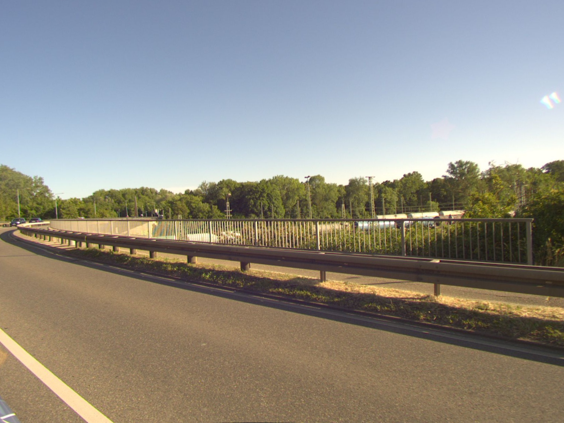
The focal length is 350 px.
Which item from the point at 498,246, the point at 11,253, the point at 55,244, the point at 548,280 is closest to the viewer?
the point at 548,280

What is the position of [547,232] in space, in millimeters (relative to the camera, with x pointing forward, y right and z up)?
(7563, 5380, -418)

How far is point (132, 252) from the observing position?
11.1 meters

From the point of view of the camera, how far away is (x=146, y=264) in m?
9.35

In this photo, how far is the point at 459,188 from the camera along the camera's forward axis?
11.9m

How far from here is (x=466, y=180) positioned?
12.1 m

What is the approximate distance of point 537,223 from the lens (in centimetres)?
772

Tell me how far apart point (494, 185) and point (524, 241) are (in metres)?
6.27

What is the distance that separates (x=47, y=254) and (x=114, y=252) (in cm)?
429

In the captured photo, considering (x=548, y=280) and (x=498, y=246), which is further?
(x=498, y=246)

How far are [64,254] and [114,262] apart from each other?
15.8ft

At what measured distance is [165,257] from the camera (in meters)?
9.71

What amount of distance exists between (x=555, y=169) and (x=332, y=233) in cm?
518

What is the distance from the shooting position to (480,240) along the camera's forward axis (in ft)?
25.6

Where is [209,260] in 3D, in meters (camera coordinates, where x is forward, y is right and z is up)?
(9.79, -2.04, -1.34)

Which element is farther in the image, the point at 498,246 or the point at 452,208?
the point at 452,208

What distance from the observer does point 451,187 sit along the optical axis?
42.7ft

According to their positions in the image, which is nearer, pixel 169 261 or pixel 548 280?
pixel 548 280

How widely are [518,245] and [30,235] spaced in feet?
89.3

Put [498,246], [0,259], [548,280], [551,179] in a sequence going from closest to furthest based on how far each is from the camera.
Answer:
1. [548,280]
2. [498,246]
3. [551,179]
4. [0,259]

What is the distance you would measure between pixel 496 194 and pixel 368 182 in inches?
2260

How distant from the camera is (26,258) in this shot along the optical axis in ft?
39.8

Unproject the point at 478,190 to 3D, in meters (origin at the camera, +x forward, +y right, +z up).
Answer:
(11.98, 6.41, 0.68)
